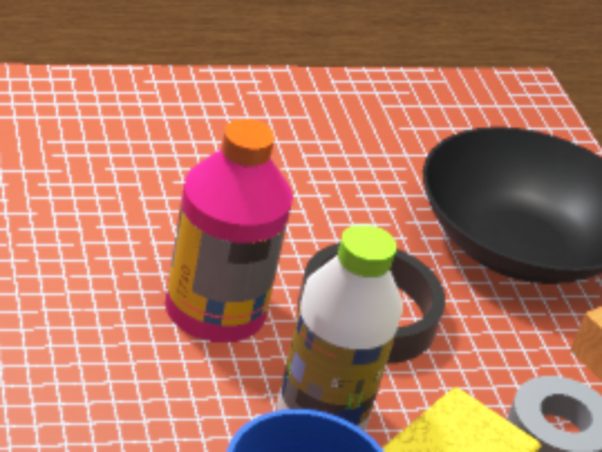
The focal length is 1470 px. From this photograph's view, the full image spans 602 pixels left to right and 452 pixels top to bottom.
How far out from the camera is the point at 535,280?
1.00 m

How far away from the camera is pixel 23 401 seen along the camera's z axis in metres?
0.86

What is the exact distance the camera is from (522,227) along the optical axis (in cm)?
107.3

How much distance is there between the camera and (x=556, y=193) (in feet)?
3.59

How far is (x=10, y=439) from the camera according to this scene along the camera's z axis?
32.75 inches

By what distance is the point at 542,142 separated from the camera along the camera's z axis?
1096 mm
